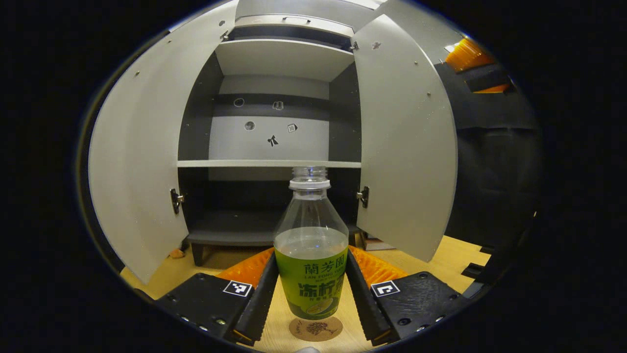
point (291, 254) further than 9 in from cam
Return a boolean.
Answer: False
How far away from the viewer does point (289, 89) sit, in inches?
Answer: 21.8 in or so.
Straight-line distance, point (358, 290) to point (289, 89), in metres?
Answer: I get 0.711 m.
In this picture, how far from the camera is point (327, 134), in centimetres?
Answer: Roughly 64.4 cm from the viewpoint.
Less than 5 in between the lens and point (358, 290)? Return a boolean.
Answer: True
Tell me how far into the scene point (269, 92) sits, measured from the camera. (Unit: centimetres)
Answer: The depth is 53.0 cm.
